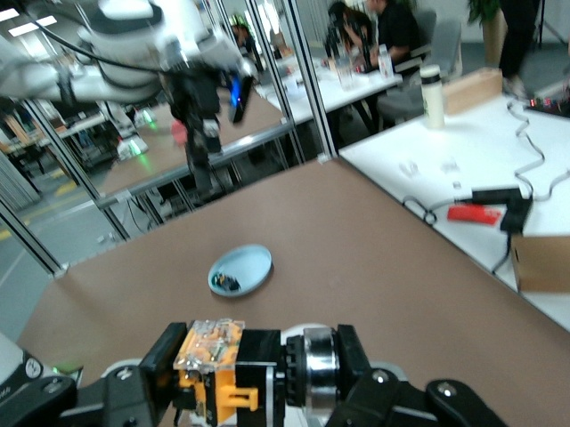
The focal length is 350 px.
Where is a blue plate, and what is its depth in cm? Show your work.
Location: (246, 262)
Endpoints: (209, 286), (271, 256)
Size in the image = √((271 − 209)² + (286 − 256)²) = 69 px
Actual size ≈ 18.5 cm
Depth = focal length × actual size / size in the image = 350 × 18.5 / 69 = 93.8 cm
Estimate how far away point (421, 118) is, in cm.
144.4
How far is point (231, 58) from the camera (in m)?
0.485
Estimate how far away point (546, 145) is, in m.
1.011
